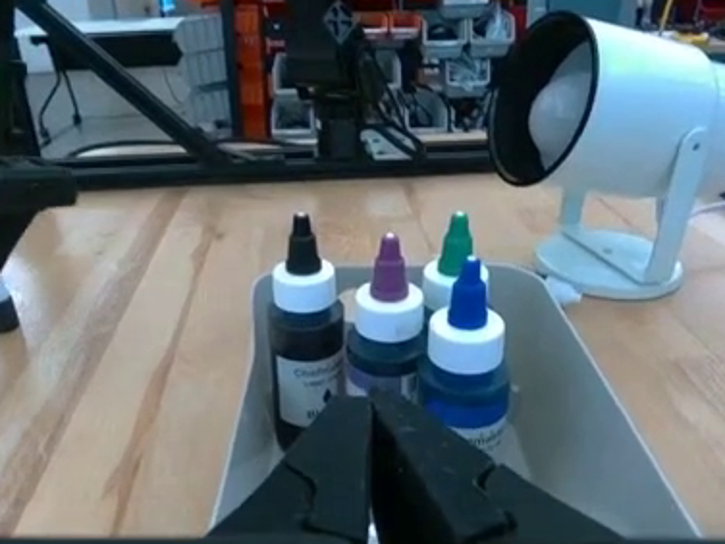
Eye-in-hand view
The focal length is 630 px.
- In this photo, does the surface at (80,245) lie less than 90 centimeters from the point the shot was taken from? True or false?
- True.
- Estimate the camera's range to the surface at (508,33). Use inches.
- 83.5 inches.
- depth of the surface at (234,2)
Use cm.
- 234.7 centimeters.
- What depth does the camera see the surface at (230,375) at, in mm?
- 369 millimeters.
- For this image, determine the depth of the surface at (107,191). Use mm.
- 680 millimeters.
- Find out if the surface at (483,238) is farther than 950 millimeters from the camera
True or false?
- False.
